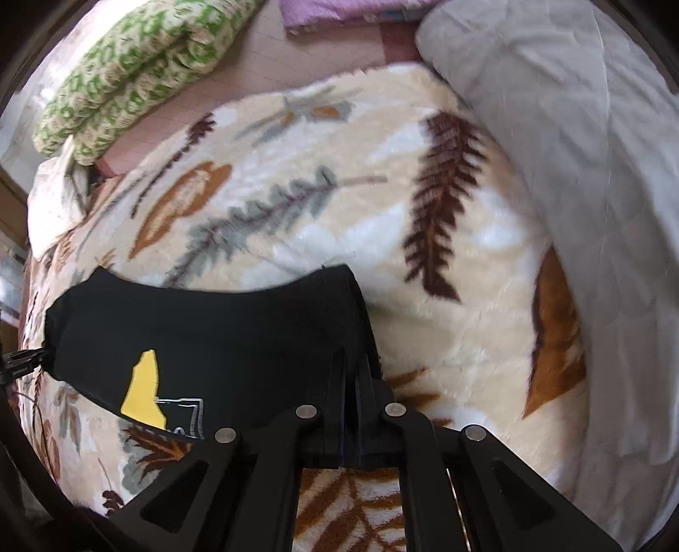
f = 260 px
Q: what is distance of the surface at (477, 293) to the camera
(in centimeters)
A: 14.0 centimeters
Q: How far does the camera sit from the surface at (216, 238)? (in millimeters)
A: 201 millimeters
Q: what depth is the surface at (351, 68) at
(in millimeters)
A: 291 millimeters
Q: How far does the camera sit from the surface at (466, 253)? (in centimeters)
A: 15.2 centimeters
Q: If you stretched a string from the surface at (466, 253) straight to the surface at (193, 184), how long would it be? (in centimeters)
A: 29.5 centimeters
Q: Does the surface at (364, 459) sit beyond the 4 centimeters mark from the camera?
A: Yes
